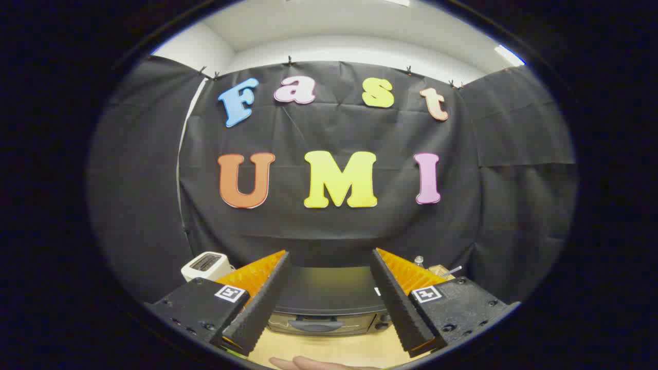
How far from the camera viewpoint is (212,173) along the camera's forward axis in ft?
2.52

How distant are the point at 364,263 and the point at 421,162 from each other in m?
0.74

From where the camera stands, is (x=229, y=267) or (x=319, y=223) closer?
(x=229, y=267)

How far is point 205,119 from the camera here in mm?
760

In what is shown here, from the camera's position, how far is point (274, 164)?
82.0cm

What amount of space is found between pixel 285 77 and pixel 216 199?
3.291 ft

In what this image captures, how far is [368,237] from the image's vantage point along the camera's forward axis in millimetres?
828

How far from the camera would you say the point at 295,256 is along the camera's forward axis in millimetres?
801

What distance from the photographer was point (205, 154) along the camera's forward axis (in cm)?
75.8

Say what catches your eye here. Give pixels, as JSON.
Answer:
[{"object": "round knob", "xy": [382, 325]}, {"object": "desk", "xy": [339, 350]}, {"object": "long horizontal handle", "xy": [314, 325]}]

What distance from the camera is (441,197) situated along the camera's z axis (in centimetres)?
85.2

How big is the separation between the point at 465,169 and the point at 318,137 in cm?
95.7

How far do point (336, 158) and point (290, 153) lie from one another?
24.4 cm

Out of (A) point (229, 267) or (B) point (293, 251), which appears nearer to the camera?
(A) point (229, 267)

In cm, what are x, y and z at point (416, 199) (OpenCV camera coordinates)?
(45.7, 7.5, 83.8)

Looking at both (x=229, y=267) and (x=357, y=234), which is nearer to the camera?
(x=229, y=267)

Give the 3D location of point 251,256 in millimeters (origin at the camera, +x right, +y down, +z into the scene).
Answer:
(-460, 443, 768)

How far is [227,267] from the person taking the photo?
0.48 meters
